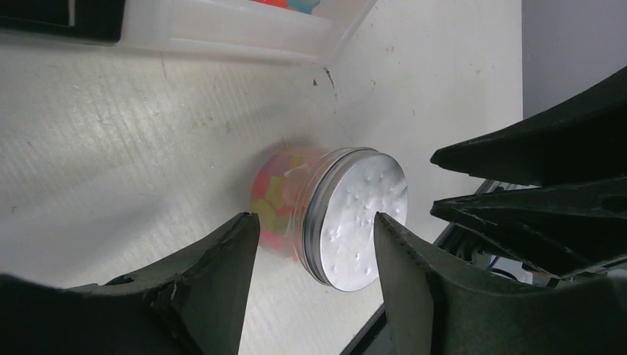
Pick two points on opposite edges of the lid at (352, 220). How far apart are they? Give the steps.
Real span ≈ 8.0 cm
Edges: (323, 281), (385, 154)
Span in pixels = √((385 - 323)² + (281 - 154)²) = 141 px
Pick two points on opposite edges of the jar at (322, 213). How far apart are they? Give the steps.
Real span ≈ 7.0 cm
Edges: (300, 261), (355, 148)
Span in pixels = √((355 - 300)² + (261 - 148)²) = 126 px
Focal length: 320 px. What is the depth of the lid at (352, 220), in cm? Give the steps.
Depth = focal length · real span / span in pixels = 320 · 8.0 / 141 = 18.2 cm
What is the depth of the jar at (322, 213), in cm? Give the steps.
Depth = focal length · real span / span in pixels = 320 · 7.0 / 126 = 17.8 cm
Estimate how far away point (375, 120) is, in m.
0.301
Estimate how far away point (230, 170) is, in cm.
20.0
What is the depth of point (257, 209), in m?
0.206
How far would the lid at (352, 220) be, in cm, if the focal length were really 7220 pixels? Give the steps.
Depth = focal length · real span / span in pixels = 7220 · 8.0 / 141 = 409.6 cm
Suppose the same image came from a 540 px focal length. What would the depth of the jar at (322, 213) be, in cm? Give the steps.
Depth = focal length · real span / span in pixels = 540 · 7.0 / 126 = 30.0 cm
